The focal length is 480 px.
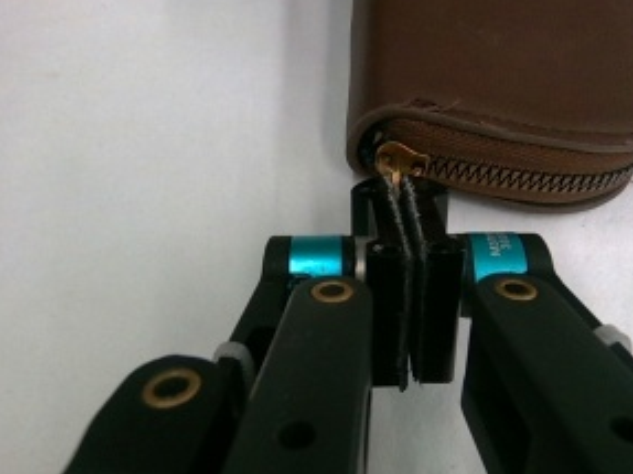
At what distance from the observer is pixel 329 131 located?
0.416ft

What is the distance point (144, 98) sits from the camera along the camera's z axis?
0.13m

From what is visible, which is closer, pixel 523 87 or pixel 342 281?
pixel 342 281

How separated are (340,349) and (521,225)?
77 millimetres

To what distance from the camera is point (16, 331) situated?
100mm

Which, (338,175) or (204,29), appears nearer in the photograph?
(338,175)

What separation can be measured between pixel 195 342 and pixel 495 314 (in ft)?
0.20

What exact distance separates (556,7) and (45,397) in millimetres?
141

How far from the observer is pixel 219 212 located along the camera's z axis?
0.11 m

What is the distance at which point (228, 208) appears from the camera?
4.51 inches

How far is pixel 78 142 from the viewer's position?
12.2 centimetres

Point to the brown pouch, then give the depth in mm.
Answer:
[523, 65], 104 mm

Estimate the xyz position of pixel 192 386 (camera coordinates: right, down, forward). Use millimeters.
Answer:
(-14, 17, 57)

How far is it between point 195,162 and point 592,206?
100mm

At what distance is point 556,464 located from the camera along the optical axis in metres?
0.05

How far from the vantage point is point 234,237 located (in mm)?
111

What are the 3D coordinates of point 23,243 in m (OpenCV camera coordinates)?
(-0.063, 0.001, 0.109)
